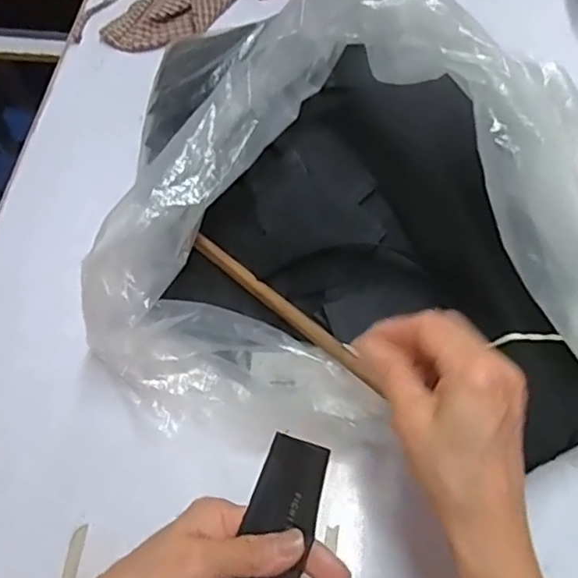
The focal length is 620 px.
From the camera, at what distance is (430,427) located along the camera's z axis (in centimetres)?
31.1

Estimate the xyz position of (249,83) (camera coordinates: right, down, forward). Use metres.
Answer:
(-0.028, -0.145, 0.425)

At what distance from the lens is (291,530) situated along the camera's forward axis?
34.8 cm

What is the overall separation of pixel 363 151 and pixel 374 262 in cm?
9.3

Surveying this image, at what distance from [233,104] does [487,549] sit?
0.311 metres

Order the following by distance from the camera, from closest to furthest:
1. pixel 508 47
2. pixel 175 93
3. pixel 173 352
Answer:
pixel 173 352, pixel 175 93, pixel 508 47

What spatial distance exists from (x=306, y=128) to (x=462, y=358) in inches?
10.35

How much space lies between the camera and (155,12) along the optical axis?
664mm

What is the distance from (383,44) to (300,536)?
329 millimetres

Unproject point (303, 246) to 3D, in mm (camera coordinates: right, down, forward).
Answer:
(12, -34, 486)

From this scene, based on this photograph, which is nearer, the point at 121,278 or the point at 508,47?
the point at 121,278

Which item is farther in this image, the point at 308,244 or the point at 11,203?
the point at 11,203

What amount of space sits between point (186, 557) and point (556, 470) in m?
0.279

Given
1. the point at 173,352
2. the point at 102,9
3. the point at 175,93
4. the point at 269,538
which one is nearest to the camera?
the point at 269,538

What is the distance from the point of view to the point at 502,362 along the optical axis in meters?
0.315

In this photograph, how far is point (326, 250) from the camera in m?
0.491

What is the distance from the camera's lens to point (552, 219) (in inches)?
15.79

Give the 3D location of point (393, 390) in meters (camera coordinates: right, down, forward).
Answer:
(0.055, 0.053, 0.334)

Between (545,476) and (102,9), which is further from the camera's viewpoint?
(102,9)

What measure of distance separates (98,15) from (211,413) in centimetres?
47.9

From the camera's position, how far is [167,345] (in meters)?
0.465

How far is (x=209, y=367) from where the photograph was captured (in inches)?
18.49

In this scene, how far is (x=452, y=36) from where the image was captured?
1.382 feet
